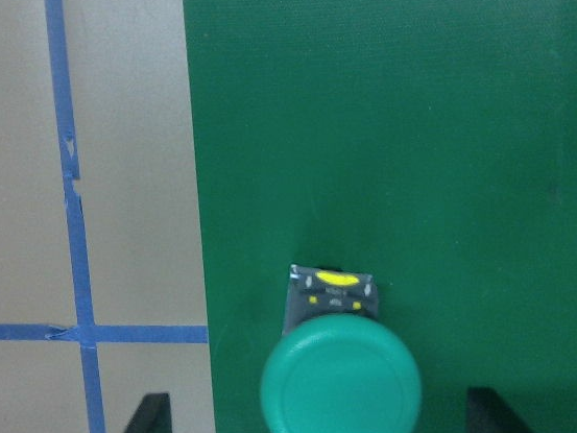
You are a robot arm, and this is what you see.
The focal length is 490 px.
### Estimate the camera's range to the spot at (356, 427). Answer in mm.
145 millimetres

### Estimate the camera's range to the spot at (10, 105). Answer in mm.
262 millimetres

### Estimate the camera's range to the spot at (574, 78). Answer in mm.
165 millimetres

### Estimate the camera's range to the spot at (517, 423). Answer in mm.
122 millimetres

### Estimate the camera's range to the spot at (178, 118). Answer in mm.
253 millimetres

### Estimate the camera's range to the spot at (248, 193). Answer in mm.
182 millimetres

